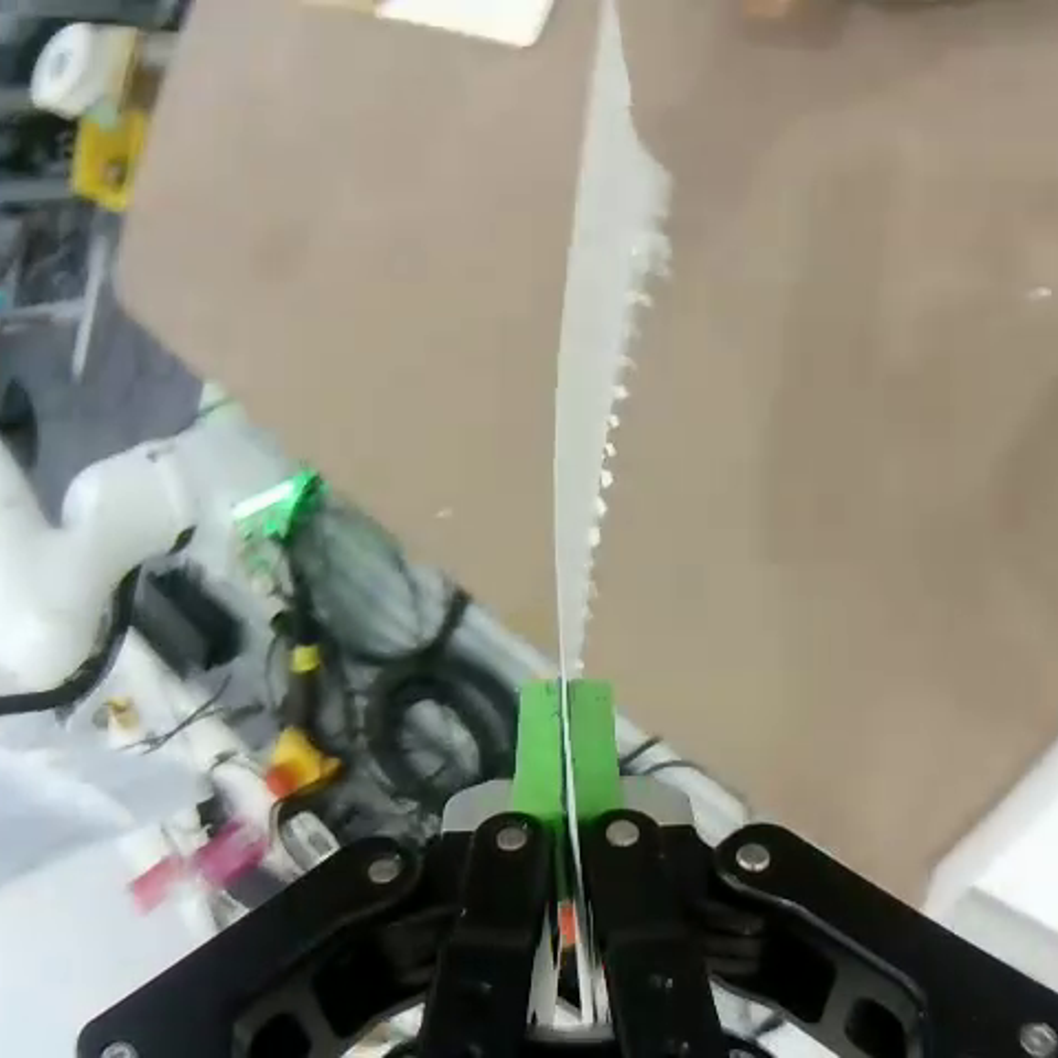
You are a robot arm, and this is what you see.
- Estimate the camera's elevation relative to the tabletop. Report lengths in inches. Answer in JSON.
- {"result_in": 17.9}
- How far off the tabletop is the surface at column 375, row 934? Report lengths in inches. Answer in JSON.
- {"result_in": 16.0}
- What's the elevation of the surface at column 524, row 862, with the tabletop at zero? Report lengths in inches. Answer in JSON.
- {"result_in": 15.3}
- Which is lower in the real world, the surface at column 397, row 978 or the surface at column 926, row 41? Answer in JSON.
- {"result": "surface at column 926, row 41"}
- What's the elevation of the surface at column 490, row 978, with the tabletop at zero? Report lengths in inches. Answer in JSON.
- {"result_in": 16.1}
